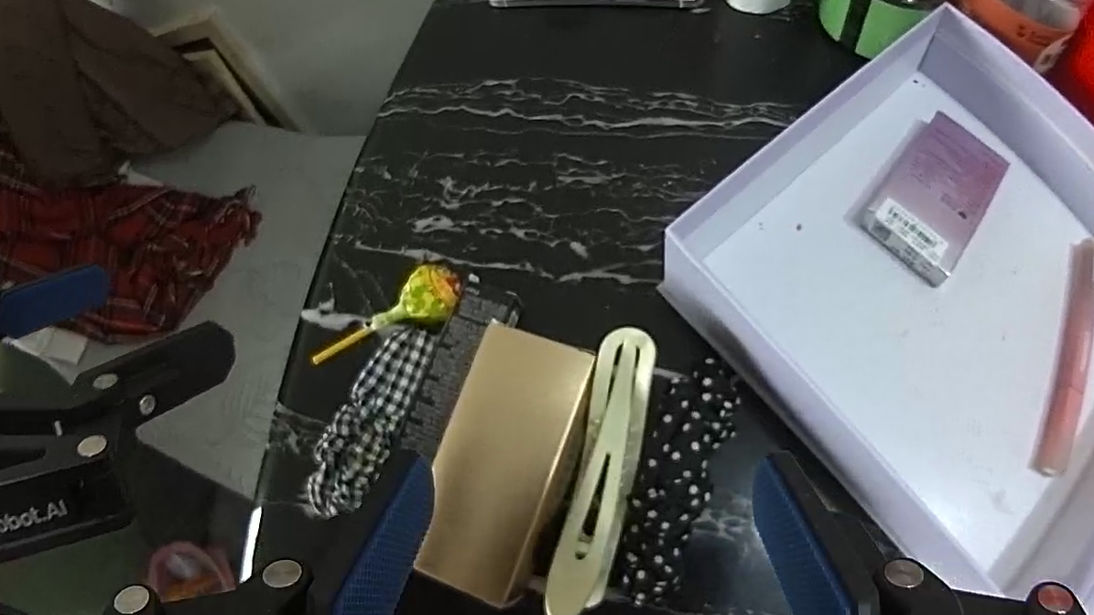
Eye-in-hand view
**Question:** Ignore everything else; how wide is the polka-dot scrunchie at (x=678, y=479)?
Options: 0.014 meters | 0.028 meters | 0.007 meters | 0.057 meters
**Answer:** 0.028 meters

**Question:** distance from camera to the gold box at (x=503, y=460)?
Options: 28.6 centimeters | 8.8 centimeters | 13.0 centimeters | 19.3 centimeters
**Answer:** 19.3 centimeters

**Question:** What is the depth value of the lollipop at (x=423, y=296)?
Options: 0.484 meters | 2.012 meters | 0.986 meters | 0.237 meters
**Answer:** 0.237 meters

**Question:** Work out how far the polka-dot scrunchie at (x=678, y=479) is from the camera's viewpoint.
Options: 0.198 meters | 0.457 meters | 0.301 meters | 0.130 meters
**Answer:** 0.198 meters

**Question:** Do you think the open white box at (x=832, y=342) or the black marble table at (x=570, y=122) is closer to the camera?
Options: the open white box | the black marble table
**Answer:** the open white box

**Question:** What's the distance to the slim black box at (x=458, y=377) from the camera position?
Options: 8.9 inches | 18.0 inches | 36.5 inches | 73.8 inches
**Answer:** 8.9 inches

